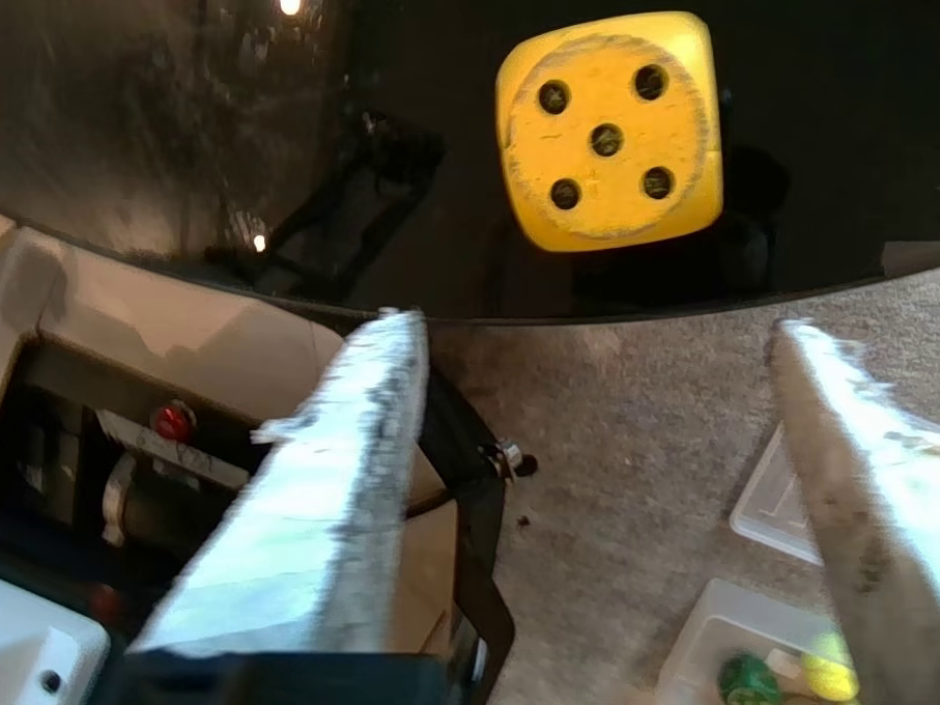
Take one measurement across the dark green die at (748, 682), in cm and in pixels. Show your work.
Actual span ≈ 6.8 cm
Edges: (717, 682), (778, 682)
Span in the image = 778 - 717 = 61 px
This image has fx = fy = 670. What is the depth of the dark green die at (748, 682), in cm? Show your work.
Depth = focal length * actual span / span in the image = 670 * 6.8 / 61 = 74.7 cm
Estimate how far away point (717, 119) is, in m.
0.159
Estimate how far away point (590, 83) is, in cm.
15.6
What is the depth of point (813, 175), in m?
0.161
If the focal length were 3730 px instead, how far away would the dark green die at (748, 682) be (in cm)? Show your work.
Depth = focal length * actual span / span in the image = 3730 * 6.8 / 61 = 415.8 cm
